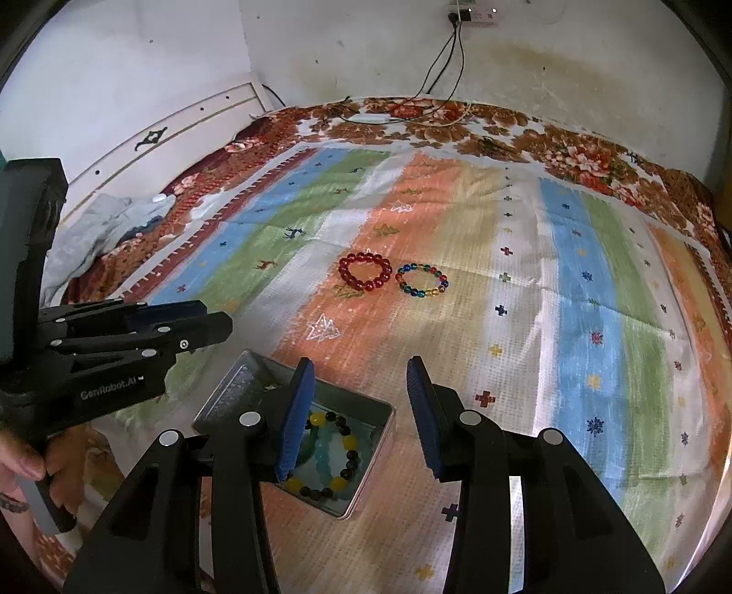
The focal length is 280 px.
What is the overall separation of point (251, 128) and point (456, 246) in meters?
0.994

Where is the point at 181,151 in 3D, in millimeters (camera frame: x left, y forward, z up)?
(658, 746, 528)

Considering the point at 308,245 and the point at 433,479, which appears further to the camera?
the point at 308,245

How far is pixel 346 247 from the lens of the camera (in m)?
0.415

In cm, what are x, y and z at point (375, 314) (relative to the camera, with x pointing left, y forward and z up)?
(-1.2, 32.6, -1.7)

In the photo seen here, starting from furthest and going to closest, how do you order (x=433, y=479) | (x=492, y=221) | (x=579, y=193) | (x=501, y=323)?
(x=579, y=193)
(x=492, y=221)
(x=501, y=323)
(x=433, y=479)

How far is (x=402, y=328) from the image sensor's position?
1.015ft

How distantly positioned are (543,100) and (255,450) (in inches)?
43.77

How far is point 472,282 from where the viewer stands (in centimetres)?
34.1

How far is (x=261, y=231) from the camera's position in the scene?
464mm

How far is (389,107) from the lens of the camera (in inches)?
33.38

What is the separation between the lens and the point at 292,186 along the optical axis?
578mm

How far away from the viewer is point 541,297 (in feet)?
1.013

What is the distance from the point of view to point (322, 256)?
0.406 m

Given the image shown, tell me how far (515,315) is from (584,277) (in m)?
0.157

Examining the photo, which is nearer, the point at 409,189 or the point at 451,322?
the point at 451,322

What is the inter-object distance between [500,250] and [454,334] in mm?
165

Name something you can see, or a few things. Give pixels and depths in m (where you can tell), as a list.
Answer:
- tin [366, 475]: 0.153 m
- yellow-and-black bead bracelet [339, 462]
